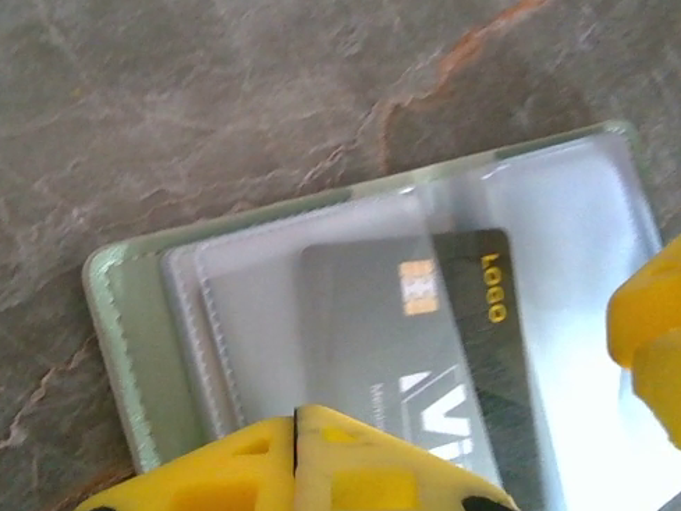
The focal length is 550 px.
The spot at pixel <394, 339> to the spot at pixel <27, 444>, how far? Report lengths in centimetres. About 7 cm apart.
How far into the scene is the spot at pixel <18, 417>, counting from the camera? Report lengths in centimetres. Roughly 9 cm.
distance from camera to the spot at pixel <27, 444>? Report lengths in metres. About 0.09 m from the camera.
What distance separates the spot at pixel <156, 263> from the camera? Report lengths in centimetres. The spot at pixel <156, 263> sits about 10 cm away.
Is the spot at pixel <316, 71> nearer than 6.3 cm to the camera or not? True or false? False.
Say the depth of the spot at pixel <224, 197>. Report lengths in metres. That's 0.11 m.
